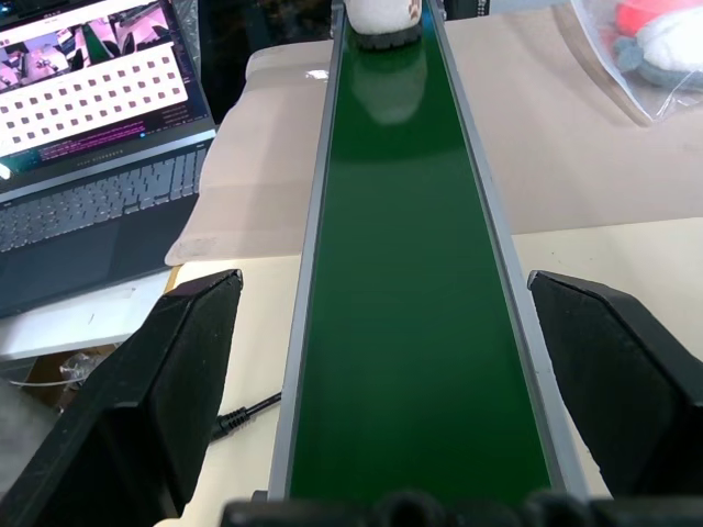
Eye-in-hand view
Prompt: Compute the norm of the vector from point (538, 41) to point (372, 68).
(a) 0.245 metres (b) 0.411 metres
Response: (a)

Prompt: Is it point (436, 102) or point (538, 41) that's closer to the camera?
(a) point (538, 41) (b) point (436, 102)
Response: (b)

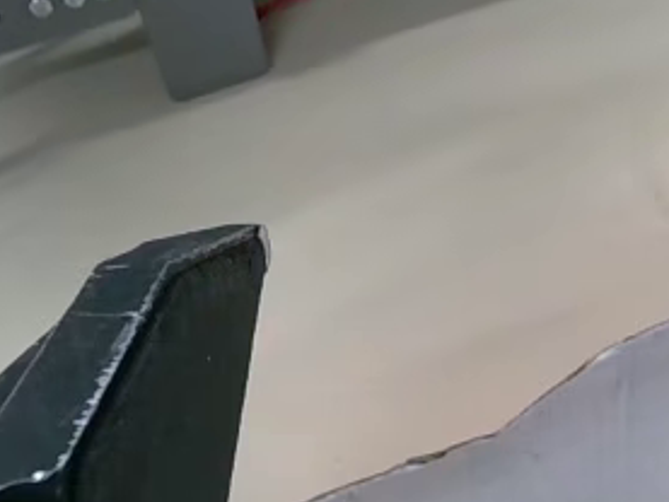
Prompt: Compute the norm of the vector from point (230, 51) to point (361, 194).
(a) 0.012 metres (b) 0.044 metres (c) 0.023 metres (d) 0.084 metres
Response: (d)

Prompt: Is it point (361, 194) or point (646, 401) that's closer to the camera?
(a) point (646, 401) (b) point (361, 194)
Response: (a)

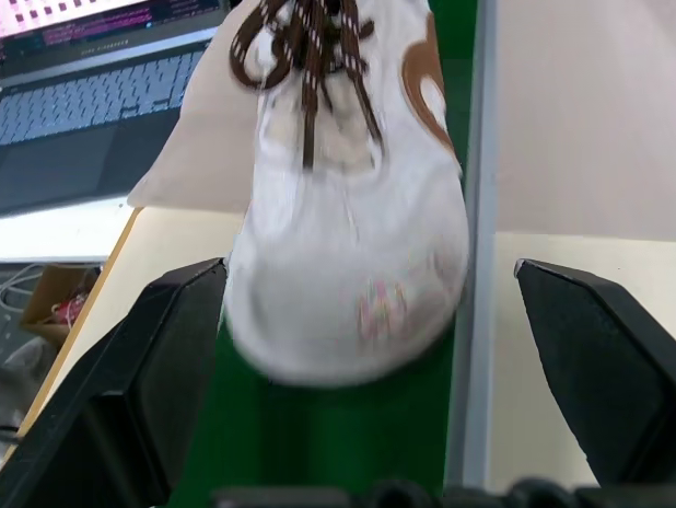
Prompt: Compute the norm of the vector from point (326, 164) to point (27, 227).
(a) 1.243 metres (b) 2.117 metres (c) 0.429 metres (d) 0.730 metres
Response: (c)

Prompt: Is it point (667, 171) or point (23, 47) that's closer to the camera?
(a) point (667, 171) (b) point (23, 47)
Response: (a)

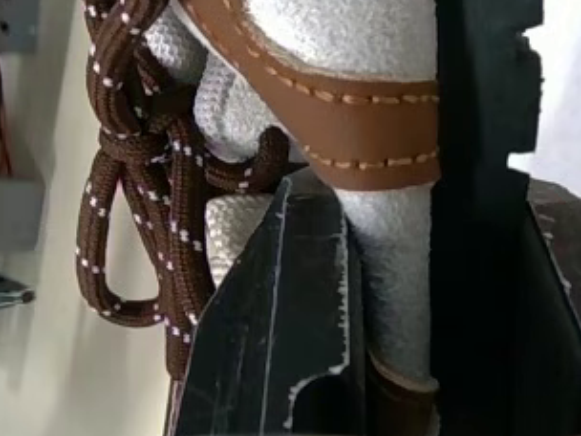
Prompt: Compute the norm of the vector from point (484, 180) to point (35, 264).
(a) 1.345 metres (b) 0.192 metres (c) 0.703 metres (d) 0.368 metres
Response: (d)

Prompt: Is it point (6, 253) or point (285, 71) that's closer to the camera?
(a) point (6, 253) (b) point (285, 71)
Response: (b)

